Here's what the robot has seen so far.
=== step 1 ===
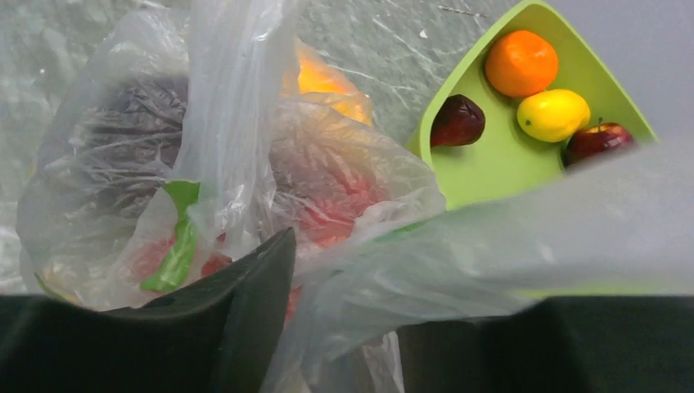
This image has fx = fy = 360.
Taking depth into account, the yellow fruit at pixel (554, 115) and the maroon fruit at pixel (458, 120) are 6 in apart.
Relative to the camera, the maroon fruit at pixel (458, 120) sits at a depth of 13 in.
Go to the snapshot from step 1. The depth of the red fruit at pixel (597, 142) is 17 in.
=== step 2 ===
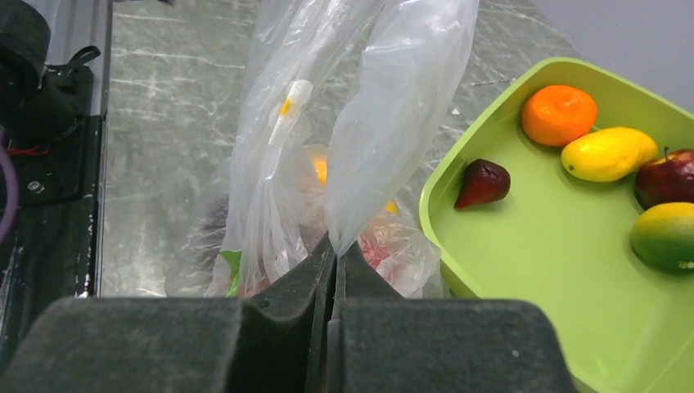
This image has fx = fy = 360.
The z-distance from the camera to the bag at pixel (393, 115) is 4 in.
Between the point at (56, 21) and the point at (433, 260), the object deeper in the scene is the point at (56, 21).
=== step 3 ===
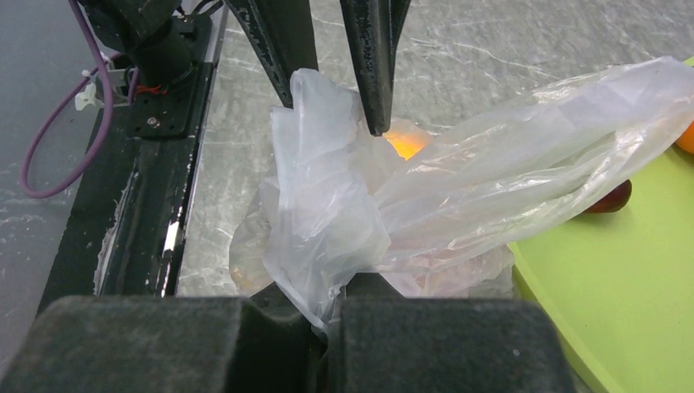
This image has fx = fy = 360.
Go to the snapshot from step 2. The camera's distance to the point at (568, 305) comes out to 14 in.
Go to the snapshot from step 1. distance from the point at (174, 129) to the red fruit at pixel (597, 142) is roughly 18 in
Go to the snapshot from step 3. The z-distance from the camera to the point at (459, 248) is 5 in.
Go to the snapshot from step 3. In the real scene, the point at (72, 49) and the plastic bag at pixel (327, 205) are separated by 22 in, point to point.
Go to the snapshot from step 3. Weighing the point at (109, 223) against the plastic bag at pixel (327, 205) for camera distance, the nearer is the plastic bag at pixel (327, 205).
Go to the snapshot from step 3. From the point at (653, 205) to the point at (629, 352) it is 6 in.
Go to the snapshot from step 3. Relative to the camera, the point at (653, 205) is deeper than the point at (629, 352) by 2 in.
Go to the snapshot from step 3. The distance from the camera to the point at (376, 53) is 4 in.
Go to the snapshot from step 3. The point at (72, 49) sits 19 in from the camera.
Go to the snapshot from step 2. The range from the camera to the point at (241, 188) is 8 in.
